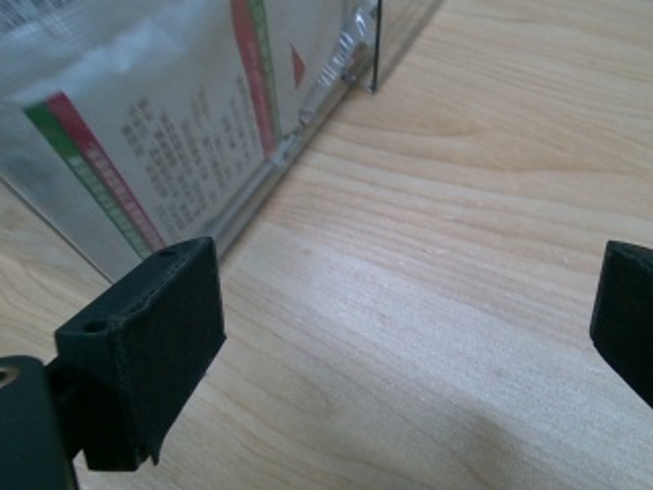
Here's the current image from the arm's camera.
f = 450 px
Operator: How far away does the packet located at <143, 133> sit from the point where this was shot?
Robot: Around 100mm
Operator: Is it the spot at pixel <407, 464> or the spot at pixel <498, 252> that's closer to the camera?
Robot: The spot at pixel <407, 464>
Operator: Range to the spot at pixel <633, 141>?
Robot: Around 177mm
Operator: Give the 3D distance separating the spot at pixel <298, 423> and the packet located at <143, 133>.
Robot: Around 83mm
